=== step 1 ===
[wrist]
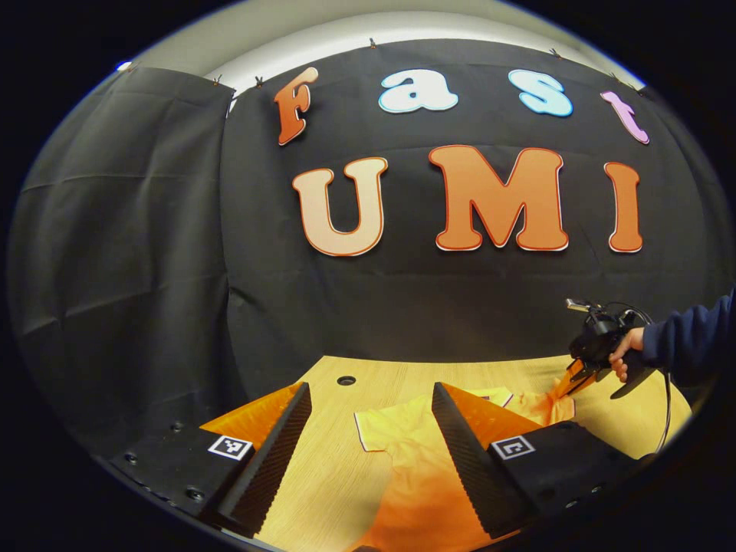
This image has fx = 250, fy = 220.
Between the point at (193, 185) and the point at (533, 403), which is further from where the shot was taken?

the point at (193, 185)

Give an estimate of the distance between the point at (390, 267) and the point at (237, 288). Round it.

60 centimeters

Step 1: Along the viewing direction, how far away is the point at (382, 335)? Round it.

75 centimeters

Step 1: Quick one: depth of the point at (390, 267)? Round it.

69 centimeters

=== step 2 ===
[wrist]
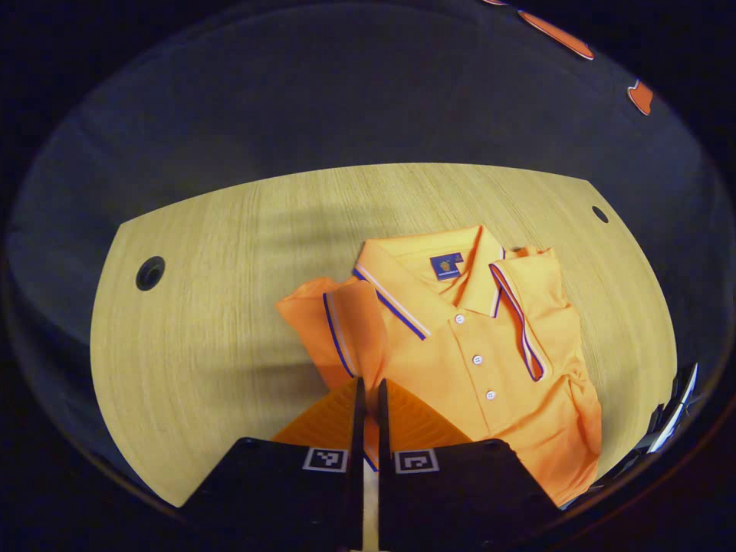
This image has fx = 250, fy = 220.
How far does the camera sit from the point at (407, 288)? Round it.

24 centimeters

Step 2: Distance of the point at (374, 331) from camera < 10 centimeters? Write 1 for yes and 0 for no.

0

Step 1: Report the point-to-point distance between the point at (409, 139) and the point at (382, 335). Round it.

67 centimeters

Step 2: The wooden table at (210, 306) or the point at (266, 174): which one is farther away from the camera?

the point at (266, 174)

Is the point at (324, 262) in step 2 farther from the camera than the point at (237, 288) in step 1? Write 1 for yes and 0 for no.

0

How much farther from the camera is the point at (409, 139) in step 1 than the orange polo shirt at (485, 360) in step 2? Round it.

37 centimeters

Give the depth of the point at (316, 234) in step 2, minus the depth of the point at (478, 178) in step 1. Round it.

-25 centimeters

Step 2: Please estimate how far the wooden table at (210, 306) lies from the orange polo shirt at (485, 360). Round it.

30 centimeters

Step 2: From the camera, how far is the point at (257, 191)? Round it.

33 centimeters

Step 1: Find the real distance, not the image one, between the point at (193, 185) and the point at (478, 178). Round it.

95 centimeters

